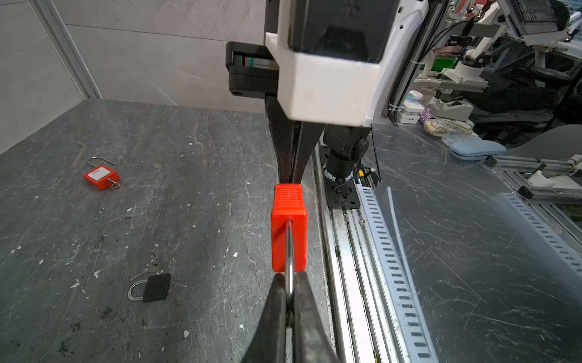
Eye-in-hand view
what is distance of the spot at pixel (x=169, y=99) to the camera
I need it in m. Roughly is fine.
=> Estimated at 0.72 metres.
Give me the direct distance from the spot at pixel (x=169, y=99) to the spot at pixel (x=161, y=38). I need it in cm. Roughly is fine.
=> The distance is about 18 centimetres.
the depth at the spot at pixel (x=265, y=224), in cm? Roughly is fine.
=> About 39 centimetres from the camera.
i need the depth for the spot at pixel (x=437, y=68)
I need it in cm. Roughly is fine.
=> About 110 centimetres from the camera.
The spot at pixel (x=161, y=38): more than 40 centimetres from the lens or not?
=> Yep
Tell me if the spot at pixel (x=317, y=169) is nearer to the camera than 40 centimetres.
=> Nope
